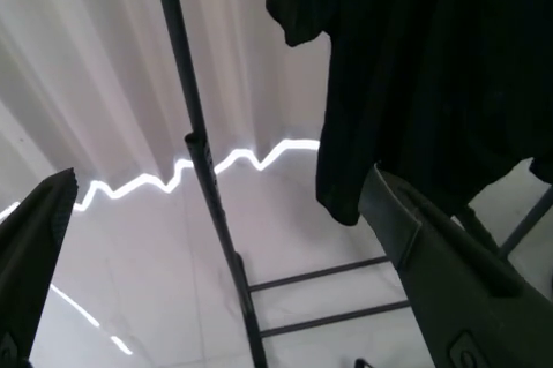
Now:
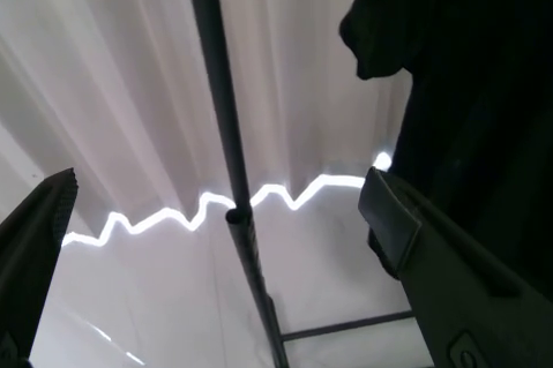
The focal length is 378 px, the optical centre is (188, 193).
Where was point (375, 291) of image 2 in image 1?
[333, 245]
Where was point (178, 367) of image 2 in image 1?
[154, 317]
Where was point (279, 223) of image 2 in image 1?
[248, 189]
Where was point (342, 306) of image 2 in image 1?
[303, 259]
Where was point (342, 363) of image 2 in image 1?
[302, 308]
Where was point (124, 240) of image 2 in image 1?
[104, 205]
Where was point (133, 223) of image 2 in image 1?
[113, 188]
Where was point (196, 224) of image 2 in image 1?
[171, 188]
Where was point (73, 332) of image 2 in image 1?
[57, 291]
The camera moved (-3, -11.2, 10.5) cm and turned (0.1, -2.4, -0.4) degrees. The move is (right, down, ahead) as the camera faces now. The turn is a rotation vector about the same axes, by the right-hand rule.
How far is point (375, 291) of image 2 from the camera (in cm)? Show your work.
Same point in image 1: (333, 245)
Lens distortion: small
Without the rotation = (333, 245) rotated by (-0.1, 2.4, 0.4) degrees = (351, 248)
Parallax in y = 248 - 291 = -43 px
Pixels from centre = 248 - 193 = 55 px
Depth = (focal length * move down - pixels from centre * move ahead) / parallax = (378 * (-11.2) - 55 * 10.5) / (-43) = (-4233.6 - 577.5) / (-43) = -4811.1 / (-43) = 111.9 cm
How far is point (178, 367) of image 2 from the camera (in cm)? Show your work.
Same point in image 1: (154, 317)
Lens distortion: small
Without the rotation = (154, 317) rotated by (-0.1, 2.4, 0.4) degrees = (169, 317)
Parallax in y = 317 - 367 = -50 px
Pixels from centre = 317 - 193 = 124 px
Depth = (focal length * move down - pixels from centre * move ahead) / parallax = (378 * (-11.2) - 124 * 10.5) / (-50) = (-4233.6 - 1302) / (-50) = -5535.6 / (-50) = 110.7 cm
